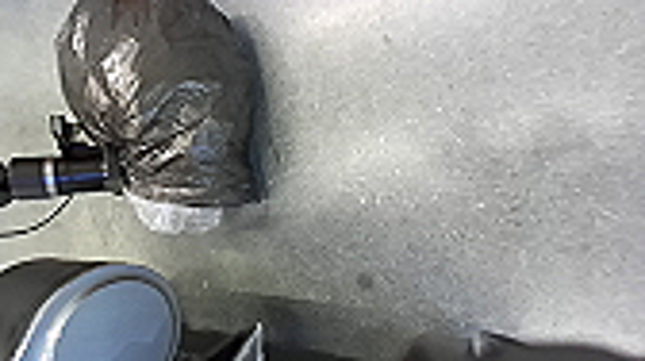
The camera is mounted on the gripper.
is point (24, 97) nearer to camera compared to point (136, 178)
No.

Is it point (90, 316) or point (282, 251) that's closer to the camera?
point (90, 316)

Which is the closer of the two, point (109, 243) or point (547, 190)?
point (547, 190)

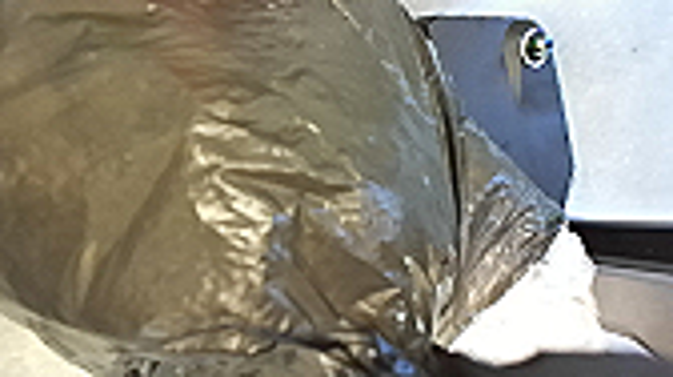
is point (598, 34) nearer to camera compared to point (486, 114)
No.

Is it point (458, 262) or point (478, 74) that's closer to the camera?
point (458, 262)

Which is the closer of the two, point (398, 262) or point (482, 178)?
point (398, 262)

